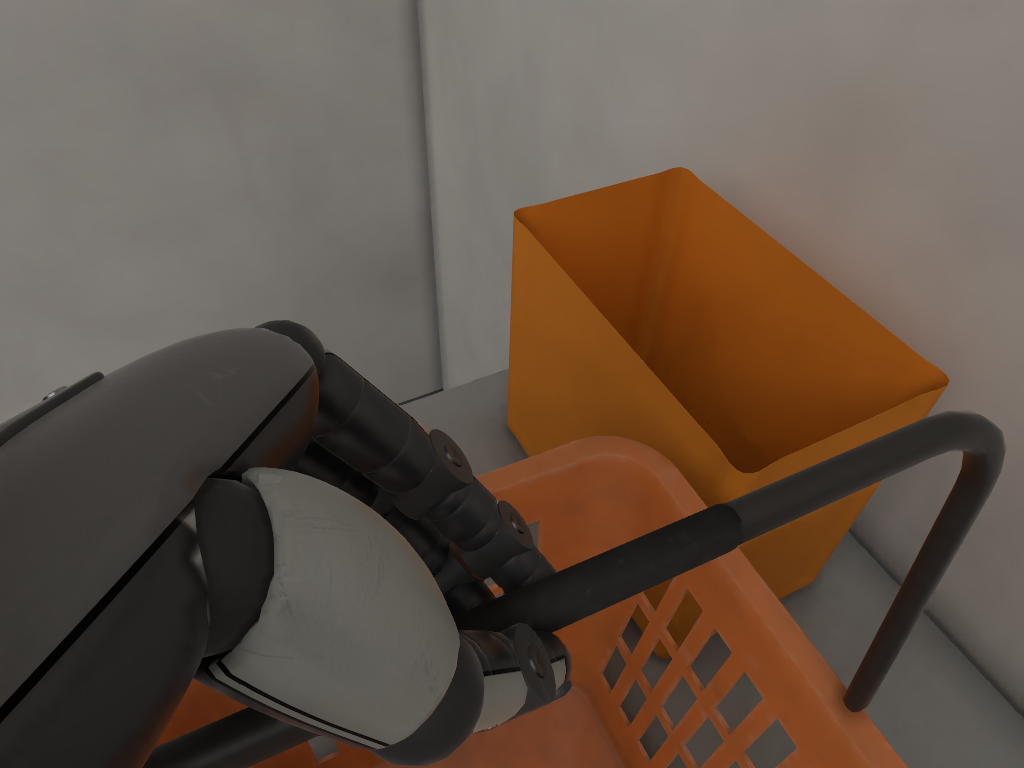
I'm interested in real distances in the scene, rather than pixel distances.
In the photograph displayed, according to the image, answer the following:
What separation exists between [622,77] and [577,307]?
360 mm

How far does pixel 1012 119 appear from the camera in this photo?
15.93 inches

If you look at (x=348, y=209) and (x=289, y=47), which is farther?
(x=348, y=209)

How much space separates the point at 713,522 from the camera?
154mm

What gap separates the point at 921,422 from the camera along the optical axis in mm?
177

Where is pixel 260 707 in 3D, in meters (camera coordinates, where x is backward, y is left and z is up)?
(-0.079, 0.028, -0.036)

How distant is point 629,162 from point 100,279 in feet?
3.116

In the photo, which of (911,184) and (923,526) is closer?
(911,184)

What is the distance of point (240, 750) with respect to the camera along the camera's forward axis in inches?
4.82

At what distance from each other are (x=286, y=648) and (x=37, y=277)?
1345 mm

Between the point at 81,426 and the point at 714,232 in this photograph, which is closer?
the point at 81,426

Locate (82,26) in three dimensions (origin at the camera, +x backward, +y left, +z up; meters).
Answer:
(-0.972, 0.585, 0.487)

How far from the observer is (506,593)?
150 millimetres

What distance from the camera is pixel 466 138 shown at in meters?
1.147

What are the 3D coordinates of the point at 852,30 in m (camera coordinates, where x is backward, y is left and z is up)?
(-0.476, -0.227, 0.236)

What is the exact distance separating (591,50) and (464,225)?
1.842 ft

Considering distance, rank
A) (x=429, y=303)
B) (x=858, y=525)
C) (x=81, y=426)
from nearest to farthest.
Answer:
(x=81, y=426) < (x=858, y=525) < (x=429, y=303)

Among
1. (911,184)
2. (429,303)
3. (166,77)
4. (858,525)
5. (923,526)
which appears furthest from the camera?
(429,303)

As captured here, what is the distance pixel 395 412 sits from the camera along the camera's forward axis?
0.129 m

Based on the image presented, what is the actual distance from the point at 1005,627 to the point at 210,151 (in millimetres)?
1201

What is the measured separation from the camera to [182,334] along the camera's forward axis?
136.6 centimetres

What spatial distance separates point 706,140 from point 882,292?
0.705 ft

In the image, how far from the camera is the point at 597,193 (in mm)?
556
